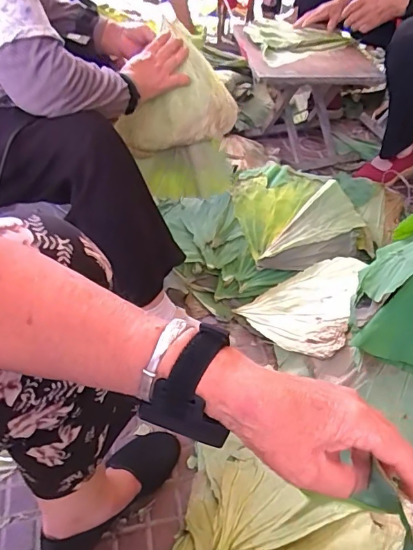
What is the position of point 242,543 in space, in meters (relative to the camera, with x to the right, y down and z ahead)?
(0.043, 0.318, 0.513)

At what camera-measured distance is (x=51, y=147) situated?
70.0 cm

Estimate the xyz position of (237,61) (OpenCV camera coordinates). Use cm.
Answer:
(12.4, -78.1, 174.3)

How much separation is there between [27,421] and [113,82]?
0.564m

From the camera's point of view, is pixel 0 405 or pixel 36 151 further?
pixel 36 151

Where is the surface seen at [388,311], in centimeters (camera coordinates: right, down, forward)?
(27.9, 5.7, 66.6)

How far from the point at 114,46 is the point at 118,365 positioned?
881mm

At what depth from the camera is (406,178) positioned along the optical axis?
1.414 m

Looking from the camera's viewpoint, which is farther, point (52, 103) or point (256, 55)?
point (256, 55)

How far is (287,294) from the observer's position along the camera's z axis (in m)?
0.962

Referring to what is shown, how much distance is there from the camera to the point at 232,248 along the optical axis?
1041 millimetres

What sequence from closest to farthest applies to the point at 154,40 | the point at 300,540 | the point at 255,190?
1. the point at 300,540
2. the point at 154,40
3. the point at 255,190

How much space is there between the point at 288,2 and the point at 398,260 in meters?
1.984

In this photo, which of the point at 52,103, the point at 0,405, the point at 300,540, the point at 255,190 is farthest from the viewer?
the point at 255,190

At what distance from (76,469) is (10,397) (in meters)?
0.173

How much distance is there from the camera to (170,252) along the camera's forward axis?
2.640 feet

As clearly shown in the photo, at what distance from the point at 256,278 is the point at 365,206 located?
1.242ft

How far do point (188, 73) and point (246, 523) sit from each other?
82.1cm

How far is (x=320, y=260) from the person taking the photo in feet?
3.285

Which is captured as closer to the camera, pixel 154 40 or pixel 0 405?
pixel 0 405

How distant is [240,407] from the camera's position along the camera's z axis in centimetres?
27.4

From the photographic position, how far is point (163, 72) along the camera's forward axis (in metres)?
0.907

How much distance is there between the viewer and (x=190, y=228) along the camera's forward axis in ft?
3.671
